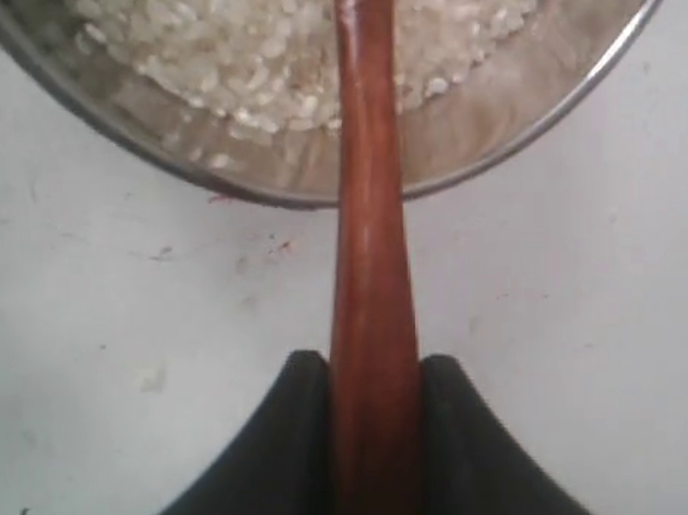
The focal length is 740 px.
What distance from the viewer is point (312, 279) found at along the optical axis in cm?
23.0

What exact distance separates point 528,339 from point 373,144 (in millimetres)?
215

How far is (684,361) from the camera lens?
1.230 ft

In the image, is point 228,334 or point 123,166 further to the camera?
point 228,334

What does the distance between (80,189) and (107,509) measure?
104 millimetres

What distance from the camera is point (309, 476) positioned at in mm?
90

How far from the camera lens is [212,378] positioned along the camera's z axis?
227 mm

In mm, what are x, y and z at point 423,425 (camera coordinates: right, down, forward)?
(11, 23, 102)

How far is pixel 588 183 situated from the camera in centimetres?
28.0

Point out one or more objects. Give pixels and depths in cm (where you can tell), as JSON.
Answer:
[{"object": "rice", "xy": [231, 21]}, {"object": "wooden spoon", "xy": [372, 216], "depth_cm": 10.3}, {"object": "steel bowl", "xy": [559, 113]}]

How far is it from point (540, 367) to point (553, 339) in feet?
0.05

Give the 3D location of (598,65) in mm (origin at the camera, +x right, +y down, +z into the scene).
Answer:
(50, -38, 144)

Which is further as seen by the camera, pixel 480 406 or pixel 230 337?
pixel 230 337

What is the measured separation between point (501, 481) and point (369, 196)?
1.64 inches

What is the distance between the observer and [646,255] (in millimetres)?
320

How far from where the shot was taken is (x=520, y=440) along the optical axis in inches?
12.92

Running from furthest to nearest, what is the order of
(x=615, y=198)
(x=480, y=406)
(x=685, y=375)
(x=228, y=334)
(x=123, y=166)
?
1. (x=685, y=375)
2. (x=615, y=198)
3. (x=228, y=334)
4. (x=123, y=166)
5. (x=480, y=406)

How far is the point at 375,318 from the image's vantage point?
0.10 m
